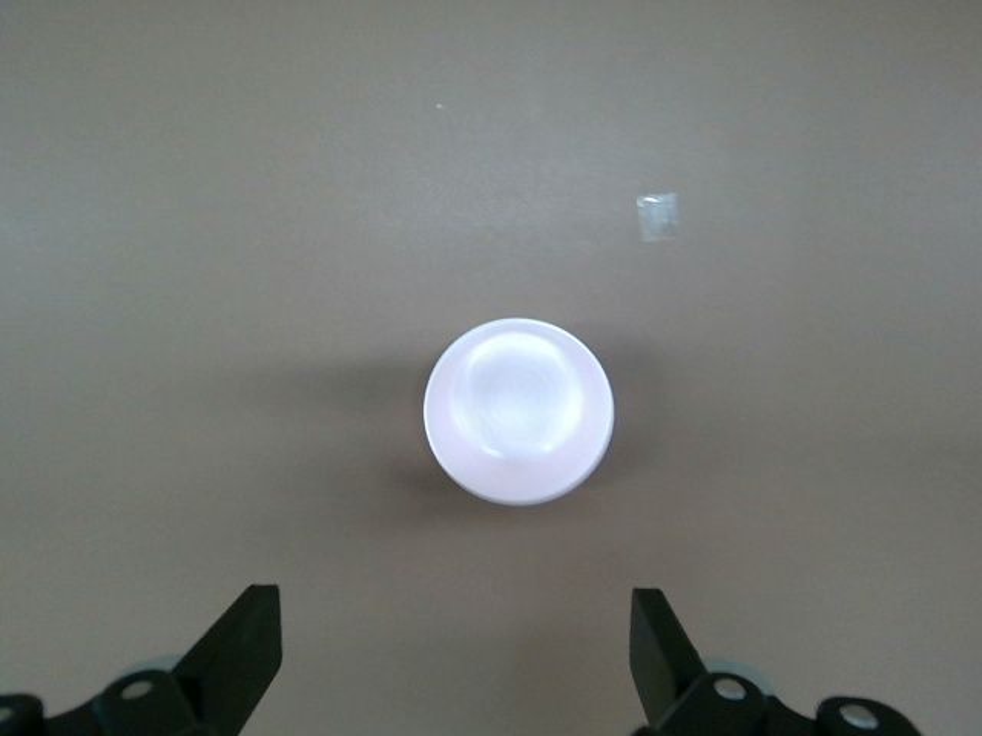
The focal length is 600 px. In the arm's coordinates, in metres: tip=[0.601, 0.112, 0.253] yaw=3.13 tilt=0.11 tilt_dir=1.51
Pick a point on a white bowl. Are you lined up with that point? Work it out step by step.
White bowl: pixel (519, 399)
Where the gripper would land: (483, 390)
Offset right in the picture ≈ 0.026 m
Offset up in the picture ≈ -0.008 m
Picture right, in the arm's axes = (cos(yaw), sin(yaw)) = (cos(3.13), sin(3.13)) = (-1.000, 0.012)
Picture up, in the arm's axes = (-sin(yaw), cos(yaw)) = (-0.012, -1.000)
Move = offset right × picture right + offset up × picture up = 0.026 × (-1.000, 0.012) + (-0.008) × (-0.012, -1.000) = (-0.026, 0.008) m
New position = tip + move = (0.601, 0.112) + (-0.026, 0.008) = (0.575, 0.120) m
Distance to move = √((-0.026)² + 0.008²) = 0.027 m
Lined up (within 0.02 m)? 0.027 ≥ 0.02, so no
